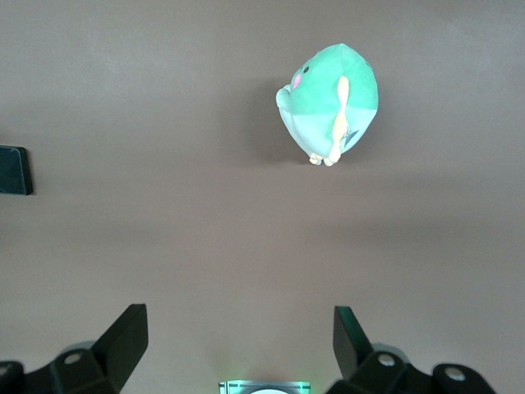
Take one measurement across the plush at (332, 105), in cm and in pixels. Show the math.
Physical size ≈ 10.6 cm
Opposite edges: (297, 70), (362, 135)
Size in pixels = √((362 − 297)² + (135 − 70)²) = 92 px
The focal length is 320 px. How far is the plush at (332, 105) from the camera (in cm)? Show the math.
Distance from the camera = focal length × physical size ÷ size in pixels = 320 × 10.6 ÷ 92 = 36.9 cm
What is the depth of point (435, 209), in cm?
55.9
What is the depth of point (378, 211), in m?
0.562
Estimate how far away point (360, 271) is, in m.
0.596
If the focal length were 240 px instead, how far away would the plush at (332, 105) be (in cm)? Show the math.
Distance from the camera = focal length × physical size ÷ size in pixels = 240 × 10.6 ÷ 92 = 27.7 cm
